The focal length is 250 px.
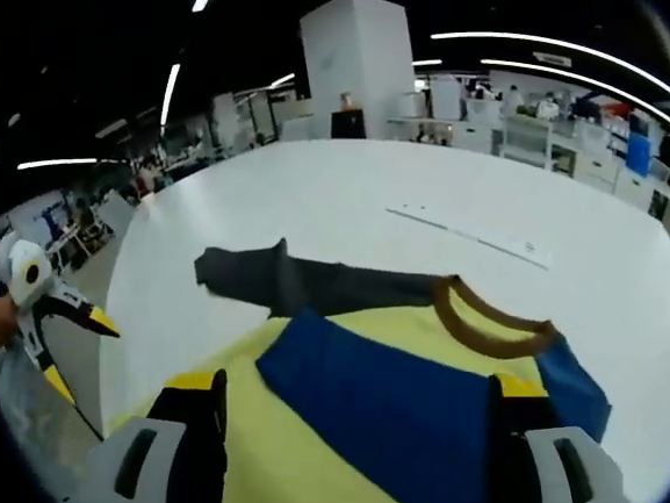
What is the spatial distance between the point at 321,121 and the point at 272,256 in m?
3.08

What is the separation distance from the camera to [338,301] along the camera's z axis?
25.7 centimetres

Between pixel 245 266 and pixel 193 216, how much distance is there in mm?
411

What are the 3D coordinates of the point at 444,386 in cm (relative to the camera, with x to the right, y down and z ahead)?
(8.3, 10.3, 15.5)

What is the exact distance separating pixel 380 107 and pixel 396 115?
232 millimetres

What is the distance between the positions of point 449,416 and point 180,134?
6156 mm

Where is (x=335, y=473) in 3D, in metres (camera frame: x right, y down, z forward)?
(-0.003, 0.151, 0.117)

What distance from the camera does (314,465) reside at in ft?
0.41

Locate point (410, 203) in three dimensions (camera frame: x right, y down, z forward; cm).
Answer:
(14.0, -9.0, 43.8)

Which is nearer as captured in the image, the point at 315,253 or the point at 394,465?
the point at 394,465

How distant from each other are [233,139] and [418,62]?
477.3 centimetres

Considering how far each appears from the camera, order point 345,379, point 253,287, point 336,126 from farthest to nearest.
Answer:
point 336,126 > point 253,287 > point 345,379

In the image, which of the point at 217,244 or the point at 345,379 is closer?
the point at 345,379

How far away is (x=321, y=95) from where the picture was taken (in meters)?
2.74

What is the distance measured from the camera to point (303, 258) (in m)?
0.34

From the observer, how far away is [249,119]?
4938mm

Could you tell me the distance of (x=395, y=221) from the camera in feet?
1.28

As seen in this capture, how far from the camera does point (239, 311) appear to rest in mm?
274

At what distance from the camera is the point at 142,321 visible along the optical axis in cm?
28.3

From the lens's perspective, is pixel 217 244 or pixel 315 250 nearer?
pixel 315 250

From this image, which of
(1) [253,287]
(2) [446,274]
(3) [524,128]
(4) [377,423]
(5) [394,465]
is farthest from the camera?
(3) [524,128]

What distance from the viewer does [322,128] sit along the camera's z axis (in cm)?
290.1

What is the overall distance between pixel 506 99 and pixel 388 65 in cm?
424.8
